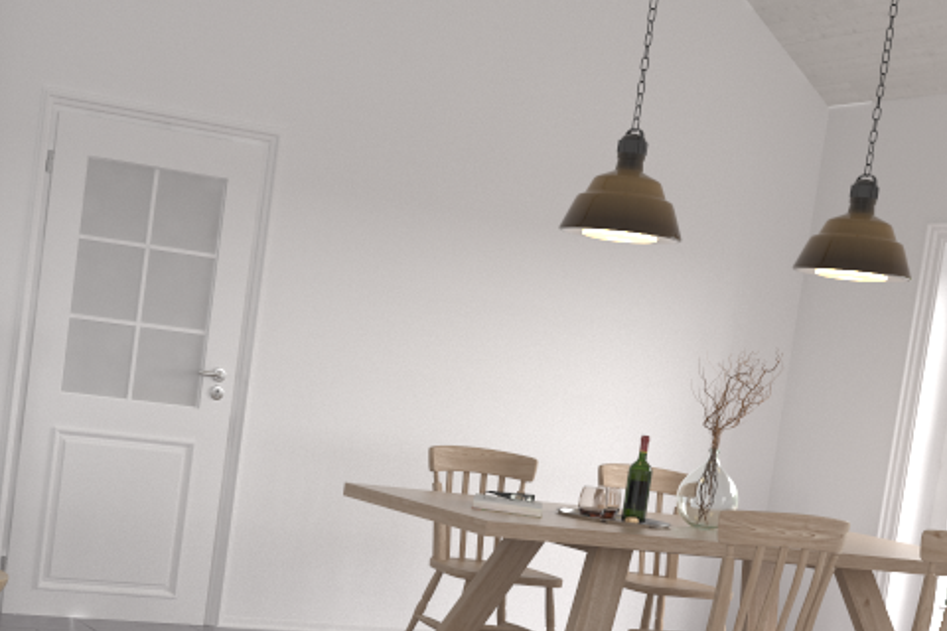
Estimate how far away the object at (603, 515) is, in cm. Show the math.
Endpoints: (557, 511), (672, 524)
Physical size ≈ 39.7 cm
Size in the image = √((672 - 557)² + (524 - 511)²) = 116 px
Focal length ≈ 1750 px
Distance from the camera = focal length · physical size / size in the image = 1750 · 39.7 / 116 = 598.9 cm
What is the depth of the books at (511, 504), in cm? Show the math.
Endpoints: (470, 497), (542, 508)
Physical size ≈ 24.5 cm
Size in the image = √((542 - 470)² + (508 - 497)²) = 73 px
Distance from the camera = focal length · physical size / size in the image = 1750 · 24.5 / 73 = 587.3 cm
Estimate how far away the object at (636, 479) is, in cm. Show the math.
Endpoints: (644, 435), (633, 523)
Physical size ≈ 30.9 cm
Size in the image = √((644 - 633)² + (523 - 435)²) = 89 px
Distance from the camera = focal length · physical size / size in the image = 1750 · 30.9 / 89 = 607.6 cm
